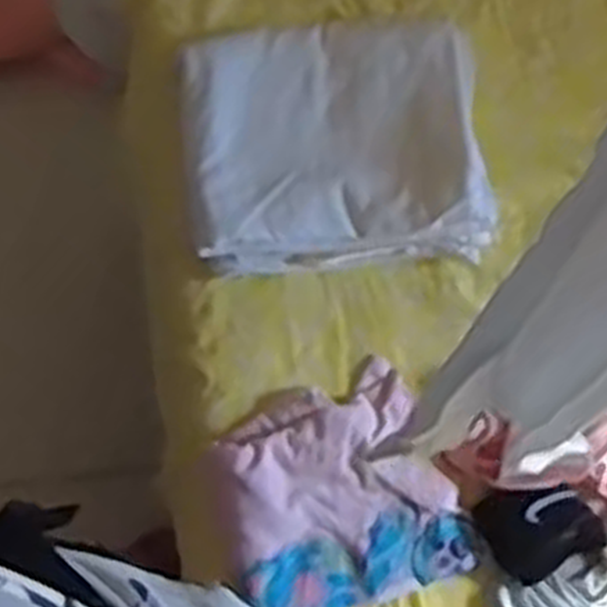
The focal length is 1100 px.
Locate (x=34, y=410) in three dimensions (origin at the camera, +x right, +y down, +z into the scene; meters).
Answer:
(-0.366, 0.145, 1.491)

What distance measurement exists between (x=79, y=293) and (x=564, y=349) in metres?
1.15

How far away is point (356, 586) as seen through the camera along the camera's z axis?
3.010ft

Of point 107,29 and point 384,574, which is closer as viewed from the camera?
point 384,574

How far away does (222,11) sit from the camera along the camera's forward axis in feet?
3.49

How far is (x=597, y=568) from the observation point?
95.3 centimetres

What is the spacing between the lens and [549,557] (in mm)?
927

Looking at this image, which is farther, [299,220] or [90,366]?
[90,366]

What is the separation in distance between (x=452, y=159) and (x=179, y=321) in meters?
0.28

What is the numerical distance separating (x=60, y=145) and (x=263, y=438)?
744 mm

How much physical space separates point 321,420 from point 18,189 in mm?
759

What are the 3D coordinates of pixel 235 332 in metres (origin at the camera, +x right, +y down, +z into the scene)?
(-0.060, 0.025, 0.972)

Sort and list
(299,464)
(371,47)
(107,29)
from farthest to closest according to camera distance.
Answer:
(107,29) → (371,47) → (299,464)

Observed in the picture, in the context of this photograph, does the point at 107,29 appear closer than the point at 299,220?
No

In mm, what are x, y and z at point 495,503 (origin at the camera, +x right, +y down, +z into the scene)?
(160, 166, 950)

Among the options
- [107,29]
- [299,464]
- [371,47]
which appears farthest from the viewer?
[107,29]

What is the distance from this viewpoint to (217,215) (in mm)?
936

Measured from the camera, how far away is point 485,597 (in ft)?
3.09

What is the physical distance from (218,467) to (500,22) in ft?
1.79

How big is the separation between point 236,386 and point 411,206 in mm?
222

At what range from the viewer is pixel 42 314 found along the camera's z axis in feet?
4.96

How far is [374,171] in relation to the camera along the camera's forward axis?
98.8 cm

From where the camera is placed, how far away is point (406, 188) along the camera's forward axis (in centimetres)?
98.1
